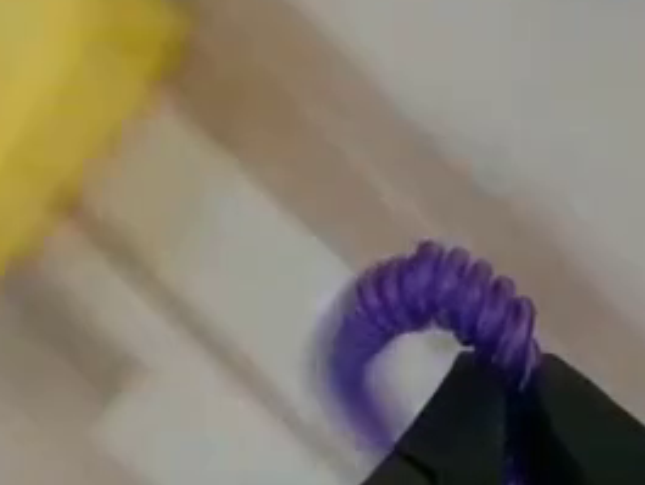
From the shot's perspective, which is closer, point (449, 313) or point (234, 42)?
point (449, 313)

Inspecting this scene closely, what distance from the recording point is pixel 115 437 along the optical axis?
225mm

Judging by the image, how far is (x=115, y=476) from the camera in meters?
0.23

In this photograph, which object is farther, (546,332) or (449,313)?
(546,332)

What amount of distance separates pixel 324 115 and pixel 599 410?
114 millimetres

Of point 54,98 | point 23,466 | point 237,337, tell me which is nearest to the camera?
point 54,98

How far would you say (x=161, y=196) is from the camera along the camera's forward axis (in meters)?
0.20

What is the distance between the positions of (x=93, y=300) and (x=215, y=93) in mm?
67

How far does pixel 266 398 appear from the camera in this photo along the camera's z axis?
8.00 inches

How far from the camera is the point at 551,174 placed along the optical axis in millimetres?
163

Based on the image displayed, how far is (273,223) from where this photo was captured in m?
0.19

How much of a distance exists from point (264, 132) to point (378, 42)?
35mm

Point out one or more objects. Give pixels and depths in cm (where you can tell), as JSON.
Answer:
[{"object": "purple coiled band", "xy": [432, 318]}, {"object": "coil", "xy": [492, 335], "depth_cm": 10.1}]

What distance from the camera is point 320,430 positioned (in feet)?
0.65

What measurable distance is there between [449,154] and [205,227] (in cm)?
6.5

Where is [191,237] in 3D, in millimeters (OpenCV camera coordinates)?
(-32, -1, 203)

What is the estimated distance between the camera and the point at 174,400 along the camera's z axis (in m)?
0.21

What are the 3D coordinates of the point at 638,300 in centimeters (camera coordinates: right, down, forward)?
(6.7, 1.2, 16.1)
